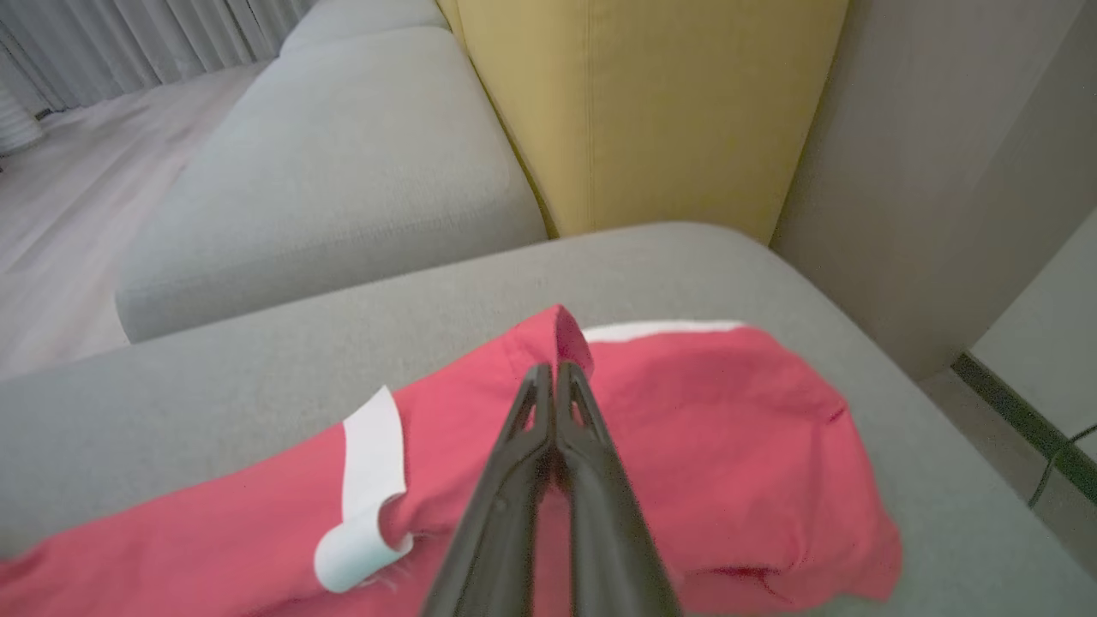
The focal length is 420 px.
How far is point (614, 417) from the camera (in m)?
0.204
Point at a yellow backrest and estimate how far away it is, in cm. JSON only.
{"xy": [653, 92], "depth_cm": 40.9}
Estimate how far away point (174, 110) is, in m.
2.180
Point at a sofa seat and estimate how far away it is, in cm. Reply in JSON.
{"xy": [352, 185], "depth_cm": 54.4}
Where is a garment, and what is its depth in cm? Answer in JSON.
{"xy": [729, 422], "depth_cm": 21.0}
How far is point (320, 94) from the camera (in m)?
0.779
